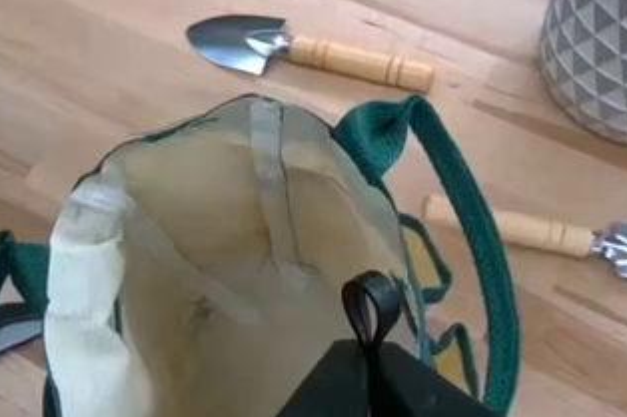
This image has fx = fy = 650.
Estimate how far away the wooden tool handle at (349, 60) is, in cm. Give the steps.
True size: about 9.3 cm
Opposite edges: (289, 47), (429, 79)
Size in pixels = sqrt((429 - 289)^2 + (79 - 47)^2) = 144 px
Depth = focal length * true size / size in pixels = 650 * 9.3 / 144 = 42.0 cm
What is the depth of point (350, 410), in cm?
7.7
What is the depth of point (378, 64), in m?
0.408
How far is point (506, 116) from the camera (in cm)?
39.9
